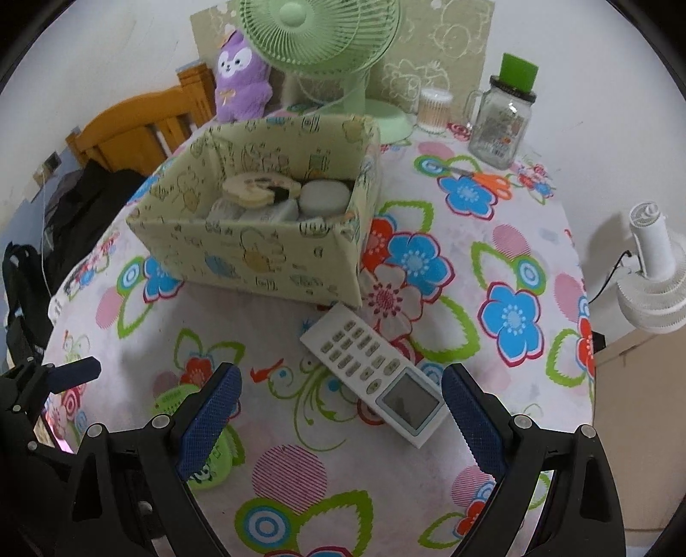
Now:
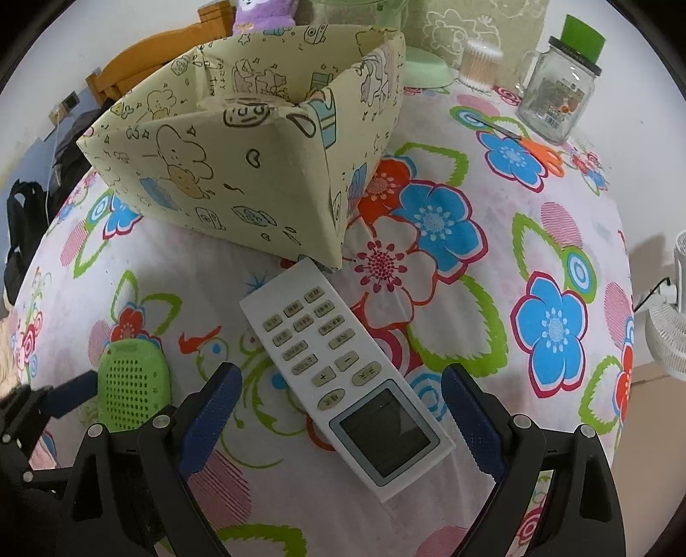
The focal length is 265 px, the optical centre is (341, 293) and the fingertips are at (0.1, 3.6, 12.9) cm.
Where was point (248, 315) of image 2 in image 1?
[309, 346]
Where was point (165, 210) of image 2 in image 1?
[220, 277]
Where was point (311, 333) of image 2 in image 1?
[353, 349]
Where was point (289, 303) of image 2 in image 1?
[335, 333]
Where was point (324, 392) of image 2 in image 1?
[369, 383]
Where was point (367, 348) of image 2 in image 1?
[389, 351]
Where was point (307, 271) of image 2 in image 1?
[341, 311]
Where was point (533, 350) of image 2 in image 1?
[498, 336]
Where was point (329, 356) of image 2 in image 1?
[367, 360]
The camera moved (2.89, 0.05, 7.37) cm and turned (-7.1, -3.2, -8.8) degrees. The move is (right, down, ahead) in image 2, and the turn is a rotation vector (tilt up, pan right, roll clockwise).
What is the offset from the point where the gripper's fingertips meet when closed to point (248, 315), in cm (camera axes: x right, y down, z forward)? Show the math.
In image 1: (309, 346)
Lens distortion: small
Corrected for the turn = (309, 346) rotated by (7.1, 3.2, 8.8) degrees = (319, 308)
Parallax in x = 319 - 248 = 71 px
Pixels from centre = 319 - 341 = -22 px
Depth = (focal length * move right - pixels from centre * move ahead) / parallax = (265 * 2.89 - (-22) * 7.37) / 71 = (765.85 - (-162.14)) / 71 = 927.99 / 71 = 13.1 cm
Right of the camera: about -4.8 cm
Down from the camera: about 1.2 cm
From the fingertips = (right, down, depth) - fingertips = (-4.8, 1.2, 13.1) - (0.1, 3.6, 12.9) = (-4.9, -2.4, 0.2) cm
Between the fingers? no
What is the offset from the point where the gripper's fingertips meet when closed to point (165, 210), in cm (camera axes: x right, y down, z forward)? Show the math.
In image 1: (220, 277)
Lens distortion: too large to triangulate
Depth: about 14.0 cm
Right of the camera: about -11.6 cm
Down from the camera: about -5.5 cm
From the fingertips = (right, down, depth) - fingertips = (-11.6, -5.5, 14.0) - (0.1, 3.6, 12.9) = (-11.7, -9.1, 1.1) cm
Between the fingers? no
